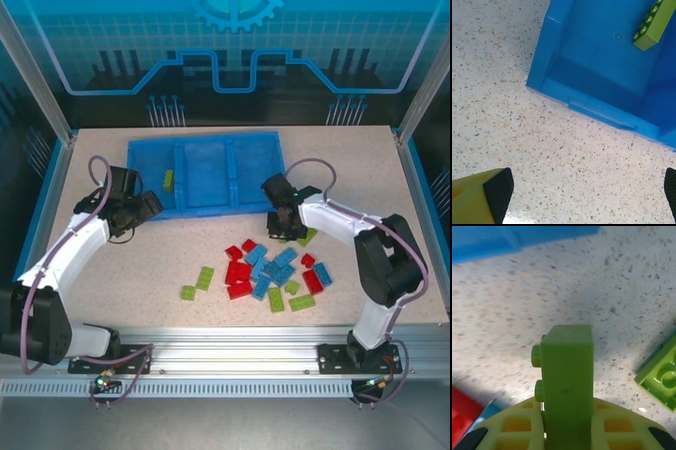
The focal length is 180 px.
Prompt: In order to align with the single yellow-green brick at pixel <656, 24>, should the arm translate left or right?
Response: Should be right.

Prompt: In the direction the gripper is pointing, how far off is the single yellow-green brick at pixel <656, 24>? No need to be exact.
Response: About 7 in.

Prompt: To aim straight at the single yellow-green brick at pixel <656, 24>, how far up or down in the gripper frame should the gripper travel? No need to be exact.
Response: Should be 3 in up.

